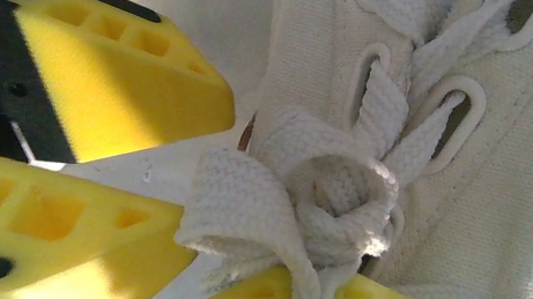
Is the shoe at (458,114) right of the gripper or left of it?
right
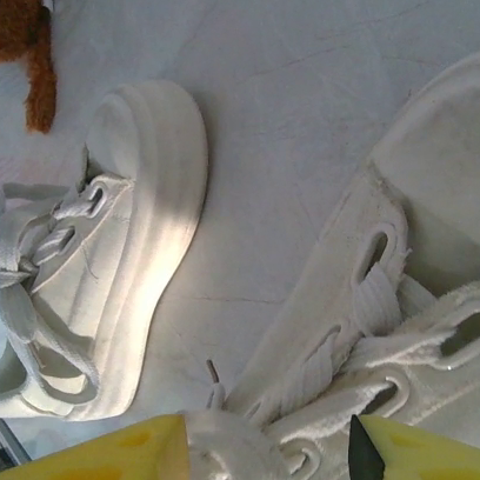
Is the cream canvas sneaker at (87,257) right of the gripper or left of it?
left
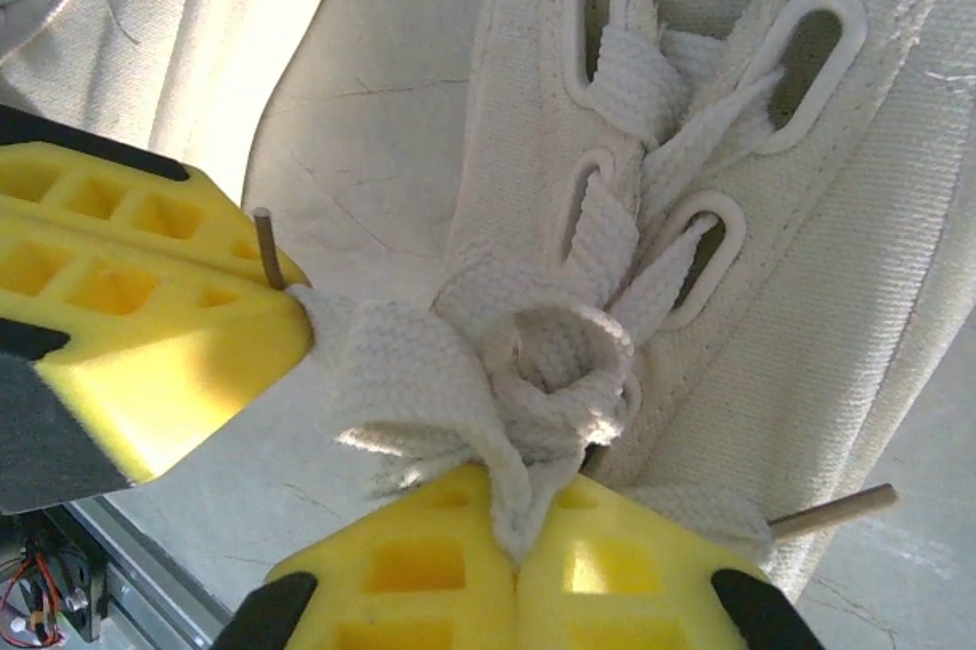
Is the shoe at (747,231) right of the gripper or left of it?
right
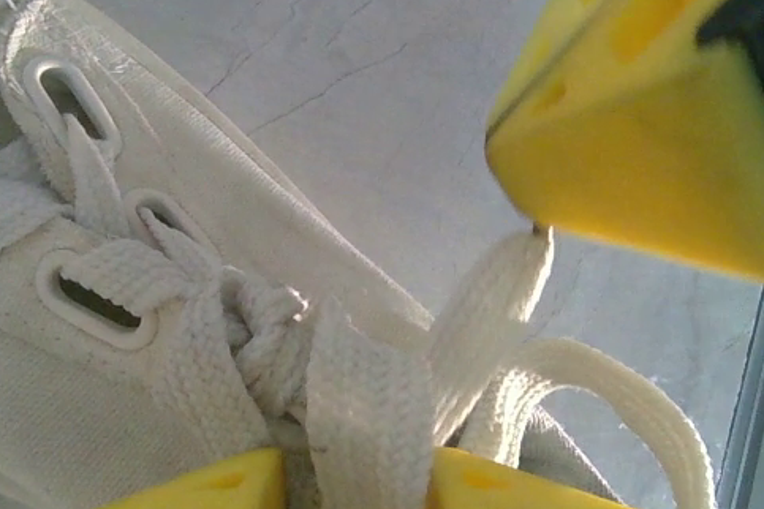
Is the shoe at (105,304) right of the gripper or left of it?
left
